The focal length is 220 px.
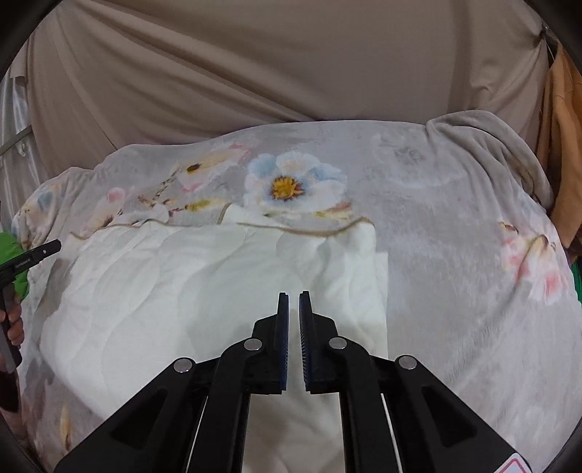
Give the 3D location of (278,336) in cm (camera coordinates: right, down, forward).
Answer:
(-0.6, 3.9, 8.5)

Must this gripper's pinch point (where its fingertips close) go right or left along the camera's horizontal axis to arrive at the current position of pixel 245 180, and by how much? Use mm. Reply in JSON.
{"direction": "left", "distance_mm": 86}

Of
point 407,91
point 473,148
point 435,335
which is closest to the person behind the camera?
point 435,335

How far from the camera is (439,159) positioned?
1.178 feet

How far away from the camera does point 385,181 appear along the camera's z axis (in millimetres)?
348

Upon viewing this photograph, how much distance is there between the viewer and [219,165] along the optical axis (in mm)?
410

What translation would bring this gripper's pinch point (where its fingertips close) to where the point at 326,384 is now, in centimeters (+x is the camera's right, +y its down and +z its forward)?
(1.0, 1.2, -6.4)

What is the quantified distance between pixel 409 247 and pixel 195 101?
0.539m

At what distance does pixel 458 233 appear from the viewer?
0.881 ft

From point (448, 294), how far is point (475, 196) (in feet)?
0.722

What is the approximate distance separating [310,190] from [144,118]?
514mm

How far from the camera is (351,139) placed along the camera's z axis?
429 mm

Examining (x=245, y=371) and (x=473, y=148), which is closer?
(x=245, y=371)

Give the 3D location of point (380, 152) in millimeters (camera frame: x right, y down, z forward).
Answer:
(170, -173, 395)

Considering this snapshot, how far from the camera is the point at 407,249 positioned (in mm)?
268

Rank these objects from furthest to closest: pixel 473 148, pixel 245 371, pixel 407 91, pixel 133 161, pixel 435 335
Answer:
pixel 133 161, pixel 407 91, pixel 473 148, pixel 435 335, pixel 245 371

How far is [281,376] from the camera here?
2.61 inches

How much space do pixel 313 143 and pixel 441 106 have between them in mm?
357

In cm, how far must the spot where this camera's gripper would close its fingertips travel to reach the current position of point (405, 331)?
14.8

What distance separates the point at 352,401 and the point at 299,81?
1.727 feet

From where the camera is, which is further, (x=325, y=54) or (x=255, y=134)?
(x=255, y=134)

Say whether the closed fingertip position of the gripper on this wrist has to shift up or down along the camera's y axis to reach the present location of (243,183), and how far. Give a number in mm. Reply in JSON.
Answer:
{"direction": "up", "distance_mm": 136}

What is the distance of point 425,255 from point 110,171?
0.779 metres

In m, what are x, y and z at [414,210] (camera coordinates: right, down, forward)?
(0.183, -0.047, 0.305)

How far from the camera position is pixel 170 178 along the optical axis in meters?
0.444

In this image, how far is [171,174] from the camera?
1.541 feet
